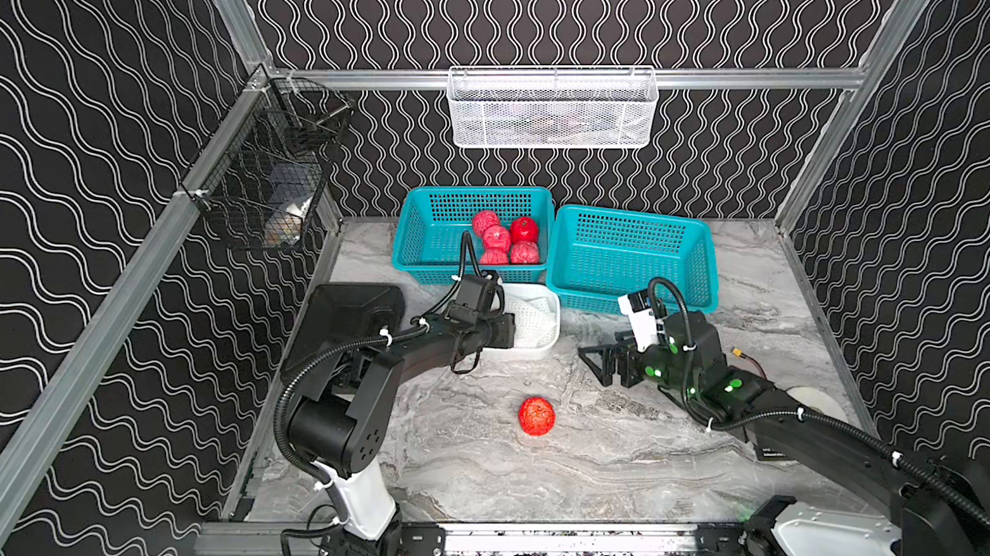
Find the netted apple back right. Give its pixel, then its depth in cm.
(483, 221), 113.7 cm
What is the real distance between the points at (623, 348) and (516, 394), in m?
0.30
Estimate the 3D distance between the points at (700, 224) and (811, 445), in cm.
64.9
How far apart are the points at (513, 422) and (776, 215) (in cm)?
88.8
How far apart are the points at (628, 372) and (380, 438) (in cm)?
37.0
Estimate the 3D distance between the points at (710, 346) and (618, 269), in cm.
51.0
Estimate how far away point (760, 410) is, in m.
0.59
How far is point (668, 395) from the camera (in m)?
0.71
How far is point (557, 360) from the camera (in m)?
0.98
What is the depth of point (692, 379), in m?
0.63
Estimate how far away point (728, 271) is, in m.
1.13
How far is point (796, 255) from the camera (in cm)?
122.4
